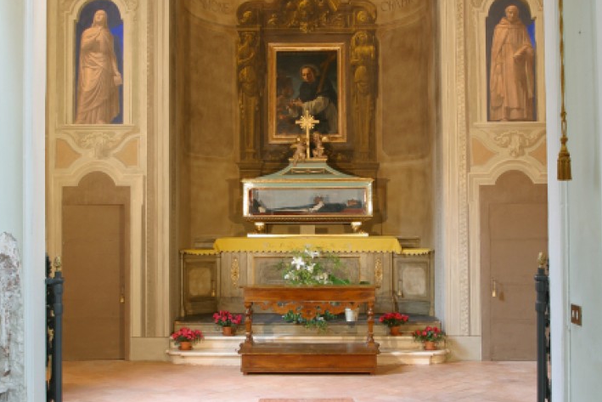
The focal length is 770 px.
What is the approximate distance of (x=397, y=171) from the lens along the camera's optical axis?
12.9 metres

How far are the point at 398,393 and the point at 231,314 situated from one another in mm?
3321

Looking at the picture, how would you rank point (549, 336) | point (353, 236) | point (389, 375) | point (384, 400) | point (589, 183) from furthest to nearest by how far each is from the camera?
1. point (353, 236)
2. point (389, 375)
3. point (384, 400)
4. point (549, 336)
5. point (589, 183)

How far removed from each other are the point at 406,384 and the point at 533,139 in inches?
160

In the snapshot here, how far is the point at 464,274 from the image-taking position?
10.9 meters

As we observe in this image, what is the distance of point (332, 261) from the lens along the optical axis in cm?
1162

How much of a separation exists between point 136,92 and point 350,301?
168 inches

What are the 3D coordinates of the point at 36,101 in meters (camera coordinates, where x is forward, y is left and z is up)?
(4.99, 1.71, 0.64)

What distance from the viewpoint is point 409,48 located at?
507 inches

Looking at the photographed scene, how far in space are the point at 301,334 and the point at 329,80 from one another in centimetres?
459

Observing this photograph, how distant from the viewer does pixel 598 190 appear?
4268mm

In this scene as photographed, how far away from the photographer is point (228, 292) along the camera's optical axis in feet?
38.7

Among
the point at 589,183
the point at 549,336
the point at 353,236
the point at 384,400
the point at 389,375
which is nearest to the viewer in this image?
the point at 589,183

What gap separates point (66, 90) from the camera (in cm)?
1096

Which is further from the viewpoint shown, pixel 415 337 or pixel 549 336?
pixel 415 337

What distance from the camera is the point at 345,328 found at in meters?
10.8

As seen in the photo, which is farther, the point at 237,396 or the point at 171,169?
the point at 171,169

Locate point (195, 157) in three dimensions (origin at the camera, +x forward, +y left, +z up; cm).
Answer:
(1251, 171, 70)

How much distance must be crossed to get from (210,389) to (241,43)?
21.1 ft

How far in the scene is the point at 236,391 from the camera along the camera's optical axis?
8724 millimetres

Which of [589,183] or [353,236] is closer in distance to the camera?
[589,183]

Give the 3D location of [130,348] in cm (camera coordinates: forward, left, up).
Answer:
(1079, 239, -206)

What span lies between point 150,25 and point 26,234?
6.76m
